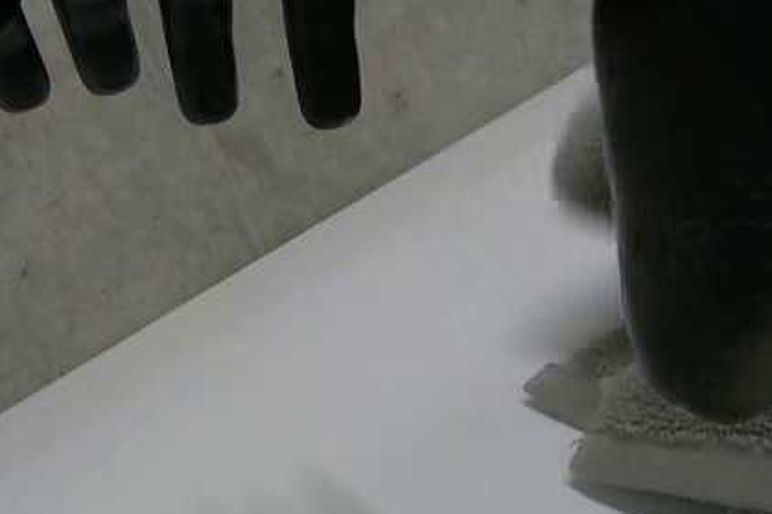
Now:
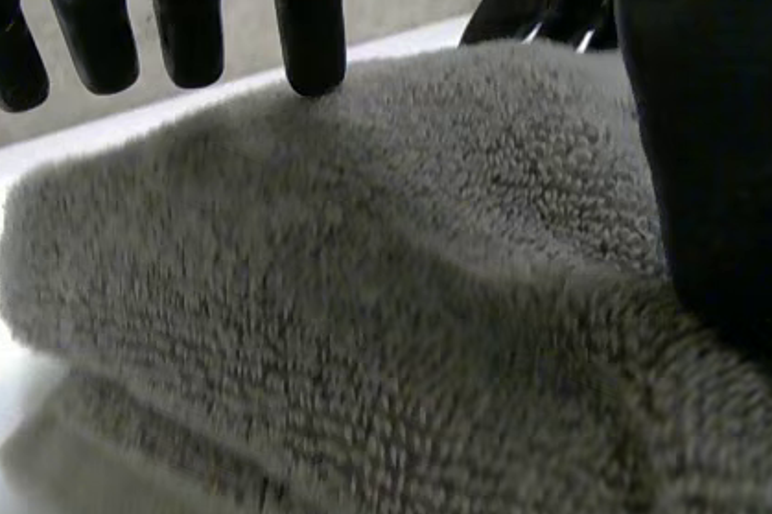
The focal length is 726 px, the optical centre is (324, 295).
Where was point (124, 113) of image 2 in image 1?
[390, 182]
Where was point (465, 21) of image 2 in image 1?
hidden
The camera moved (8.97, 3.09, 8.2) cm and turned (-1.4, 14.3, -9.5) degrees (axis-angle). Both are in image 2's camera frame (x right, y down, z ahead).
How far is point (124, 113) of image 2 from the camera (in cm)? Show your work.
Match in image 1: (390, 182)
Lens distortion: small
Corrected for the turn = (390, 182) rotated by (1.4, -14.3, 9.5) degrees = (228, 161)
Parallax in x = 228 - 124 = 104 px
Pixels from centre = 228 - 324 = -96 px
Depth = (focal length * move right - pixels from centre * move ahead) / parallax = (726 * 8.97 - (-96) * 8.2) / 104 = (6512.22 - (-787.2)) / 104 = 7299.42 / 104 = 70.2 cm
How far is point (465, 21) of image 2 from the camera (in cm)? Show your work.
Match in image 1: hidden, so can't triangulate
Depth ≈ 89.3 cm
